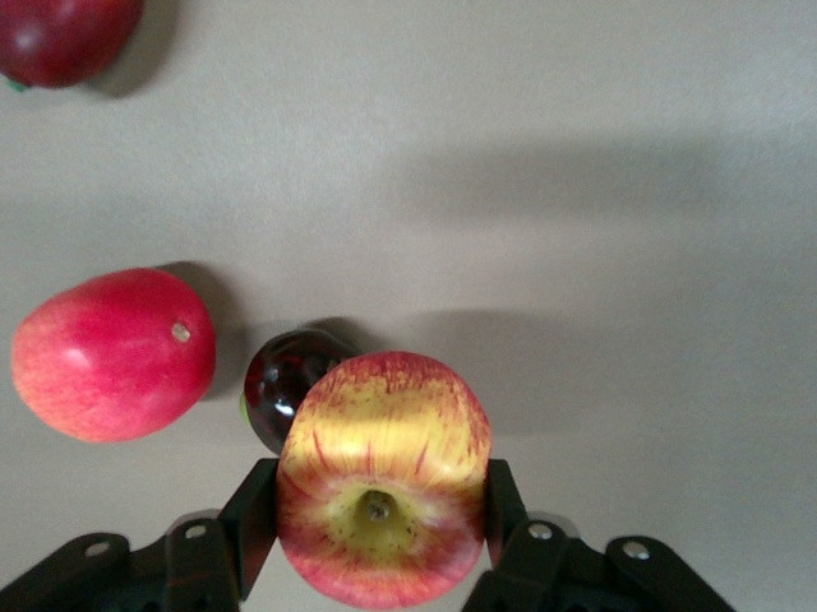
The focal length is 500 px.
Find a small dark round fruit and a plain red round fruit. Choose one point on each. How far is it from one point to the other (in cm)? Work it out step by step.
Small dark round fruit: pixel (291, 386), depth ≈ 20.4 cm
Plain red round fruit: pixel (112, 352), depth ≈ 19.1 cm
Difference across the image ≈ 6.8 cm
Depth difference = 20.4 - 19.1 = 1.3 cm
Total distance = √(difference across the image² + depth difference²) = √(6.8² + 1.3²) = 6.9 cm
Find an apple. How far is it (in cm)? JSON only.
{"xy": [382, 477], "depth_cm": 12.9}
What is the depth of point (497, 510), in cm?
12.8
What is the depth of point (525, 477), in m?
0.263
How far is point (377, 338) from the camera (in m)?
0.249
